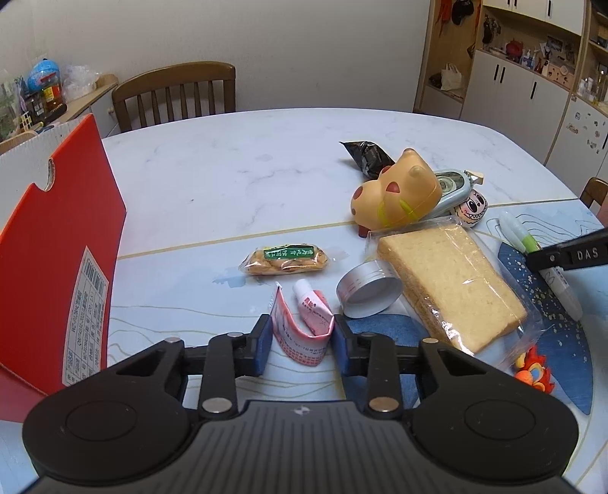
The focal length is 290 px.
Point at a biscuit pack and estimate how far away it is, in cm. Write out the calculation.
Location: (284, 260)
Opposite edges: (241, 264), (326, 255)
Size in pixels = √((326 - 241)² + (264 - 255)²) = 85 px
Physical size ≈ 5.9 cm
Distance = focal length × physical size / size in pixels = 290 × 5.9 / 85 = 20.1 cm
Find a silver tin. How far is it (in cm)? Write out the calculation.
Location: (369, 293)
Opposite edges: (340, 303), (395, 275)
Size in pixels = √((395 - 340)² + (303 - 275)²) = 62 px
Physical size ≈ 3.6 cm
Distance = focal length × physical size / size in pixels = 290 × 3.6 / 62 = 16.8 cm
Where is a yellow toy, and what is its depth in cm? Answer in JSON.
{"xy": [398, 194], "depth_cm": 19.0}
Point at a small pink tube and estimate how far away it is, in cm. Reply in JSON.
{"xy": [312, 307], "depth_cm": 14.6}
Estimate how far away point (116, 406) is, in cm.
5.0
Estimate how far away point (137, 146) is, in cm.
35.3
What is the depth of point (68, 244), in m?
0.128
